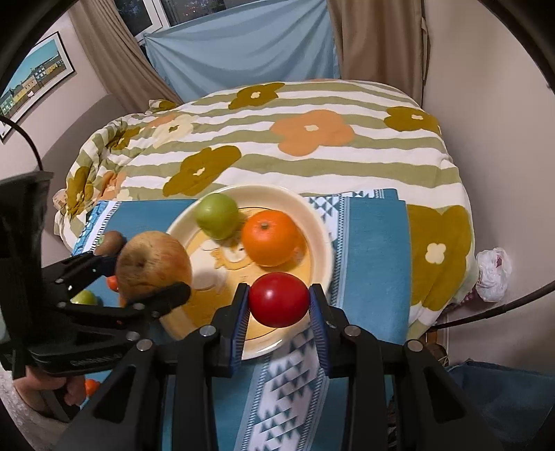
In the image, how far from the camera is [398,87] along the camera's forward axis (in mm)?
878

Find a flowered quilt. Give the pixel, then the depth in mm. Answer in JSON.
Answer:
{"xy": [312, 146], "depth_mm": 613}

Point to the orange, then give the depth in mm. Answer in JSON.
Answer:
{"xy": [271, 238], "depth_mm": 194}

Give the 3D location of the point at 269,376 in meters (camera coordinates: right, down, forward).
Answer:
(-0.009, 0.132, 0.171)

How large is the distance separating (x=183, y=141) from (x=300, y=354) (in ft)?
3.128

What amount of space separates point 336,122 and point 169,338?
76.1 centimetres

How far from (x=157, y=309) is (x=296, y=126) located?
72.2 centimetres

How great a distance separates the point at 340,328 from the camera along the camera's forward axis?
0.079 m

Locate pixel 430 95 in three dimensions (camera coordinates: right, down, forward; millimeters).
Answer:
(801, -748, 711)

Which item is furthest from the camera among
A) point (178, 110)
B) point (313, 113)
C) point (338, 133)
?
point (178, 110)

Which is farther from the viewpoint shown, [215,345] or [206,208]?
[206,208]

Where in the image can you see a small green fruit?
[83,297]

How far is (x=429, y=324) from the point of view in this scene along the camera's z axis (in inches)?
14.54

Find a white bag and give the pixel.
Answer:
(493, 274)

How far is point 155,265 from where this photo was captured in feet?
0.451

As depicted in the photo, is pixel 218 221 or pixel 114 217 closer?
pixel 218 221

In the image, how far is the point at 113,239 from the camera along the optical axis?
0.279m

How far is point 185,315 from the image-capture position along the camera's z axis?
0.208 meters

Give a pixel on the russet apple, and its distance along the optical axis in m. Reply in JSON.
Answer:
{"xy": [153, 264], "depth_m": 0.138}

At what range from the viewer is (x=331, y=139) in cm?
61.2

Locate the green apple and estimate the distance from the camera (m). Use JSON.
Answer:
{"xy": [218, 215], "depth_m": 0.220}

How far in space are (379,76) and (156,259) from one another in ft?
4.513

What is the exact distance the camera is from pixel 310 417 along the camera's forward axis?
0.141 meters
